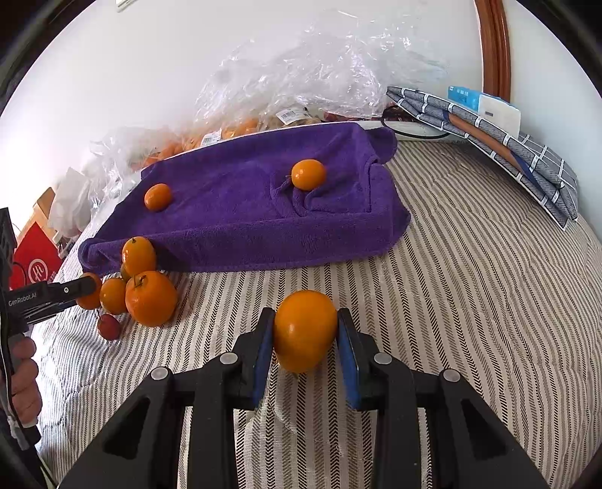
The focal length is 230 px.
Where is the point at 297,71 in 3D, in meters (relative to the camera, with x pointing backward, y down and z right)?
(-0.320, -0.332, -0.015)

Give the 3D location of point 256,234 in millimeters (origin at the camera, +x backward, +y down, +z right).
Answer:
(-148, -14, -32)

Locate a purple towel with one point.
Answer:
(245,222)

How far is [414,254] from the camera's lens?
156 mm

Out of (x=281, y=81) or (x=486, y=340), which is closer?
(x=486, y=340)

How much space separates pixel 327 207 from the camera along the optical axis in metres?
0.190

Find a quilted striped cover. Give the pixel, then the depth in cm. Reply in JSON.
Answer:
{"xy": [470, 271], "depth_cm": 13.6}

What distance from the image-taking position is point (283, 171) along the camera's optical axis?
0.243 metres

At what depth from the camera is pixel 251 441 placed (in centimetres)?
9.0

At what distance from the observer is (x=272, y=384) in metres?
0.112

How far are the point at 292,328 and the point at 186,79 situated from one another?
1.789 ft

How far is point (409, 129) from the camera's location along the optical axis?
0.270 metres

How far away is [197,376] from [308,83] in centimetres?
42.0

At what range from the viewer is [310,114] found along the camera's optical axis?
348mm

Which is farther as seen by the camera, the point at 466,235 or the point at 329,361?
the point at 466,235

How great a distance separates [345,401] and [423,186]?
211mm

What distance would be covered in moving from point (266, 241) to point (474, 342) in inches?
5.81

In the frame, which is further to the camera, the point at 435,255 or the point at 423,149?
the point at 423,149

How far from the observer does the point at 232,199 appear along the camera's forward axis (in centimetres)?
23.6
